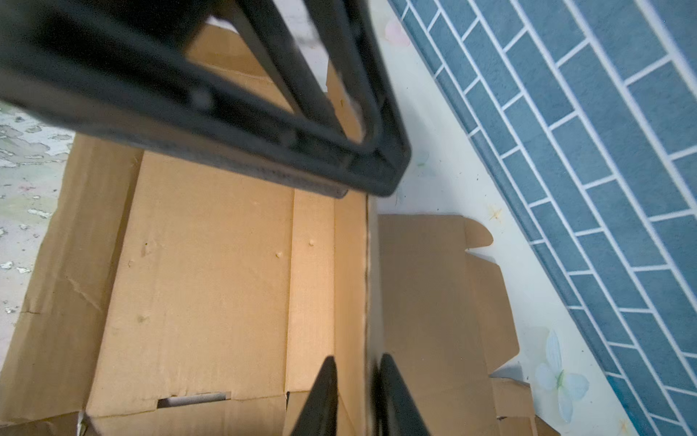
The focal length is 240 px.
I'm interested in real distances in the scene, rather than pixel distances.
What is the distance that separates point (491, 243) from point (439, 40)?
1.129 ft

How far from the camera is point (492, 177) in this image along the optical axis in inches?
17.89

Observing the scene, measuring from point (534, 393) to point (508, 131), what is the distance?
0.377m

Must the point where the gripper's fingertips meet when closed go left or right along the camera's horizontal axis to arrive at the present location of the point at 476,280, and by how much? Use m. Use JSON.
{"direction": "right", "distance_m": 0.179}

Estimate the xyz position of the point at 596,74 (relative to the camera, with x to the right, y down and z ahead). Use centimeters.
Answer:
(29.1, -17.4, 29.6)

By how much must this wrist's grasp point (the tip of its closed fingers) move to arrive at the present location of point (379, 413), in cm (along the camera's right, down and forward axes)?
(0.9, 0.7, -1.3)

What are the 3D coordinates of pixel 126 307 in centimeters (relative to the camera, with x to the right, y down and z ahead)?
(-20.5, 6.7, 22.0)

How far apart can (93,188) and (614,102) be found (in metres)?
0.550

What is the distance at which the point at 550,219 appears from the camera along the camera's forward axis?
0.409 m

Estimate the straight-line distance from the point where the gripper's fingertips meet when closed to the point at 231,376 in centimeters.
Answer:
19.4

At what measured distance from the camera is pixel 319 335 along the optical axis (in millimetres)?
259

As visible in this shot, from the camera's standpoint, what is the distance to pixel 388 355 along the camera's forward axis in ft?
0.305

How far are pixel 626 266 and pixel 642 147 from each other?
16.0 cm

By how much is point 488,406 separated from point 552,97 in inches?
15.78

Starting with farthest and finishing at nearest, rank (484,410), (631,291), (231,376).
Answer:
(631,291) → (484,410) → (231,376)

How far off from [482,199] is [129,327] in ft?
1.550

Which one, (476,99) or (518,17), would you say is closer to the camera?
(518,17)

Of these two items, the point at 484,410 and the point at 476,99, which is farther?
the point at 476,99

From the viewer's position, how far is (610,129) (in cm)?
30.6

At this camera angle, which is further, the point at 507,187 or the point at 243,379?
the point at 507,187

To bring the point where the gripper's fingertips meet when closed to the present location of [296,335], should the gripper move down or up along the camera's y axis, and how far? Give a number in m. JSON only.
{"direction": "down", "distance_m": 0.053}

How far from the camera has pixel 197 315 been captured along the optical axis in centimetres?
23.4

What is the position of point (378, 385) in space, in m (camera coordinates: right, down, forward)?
(0.008, 0.048, 0.080)

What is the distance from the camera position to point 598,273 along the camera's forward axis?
383 millimetres

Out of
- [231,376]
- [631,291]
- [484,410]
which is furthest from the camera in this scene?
[631,291]

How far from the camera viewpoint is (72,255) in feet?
0.631

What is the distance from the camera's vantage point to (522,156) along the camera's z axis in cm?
40.3
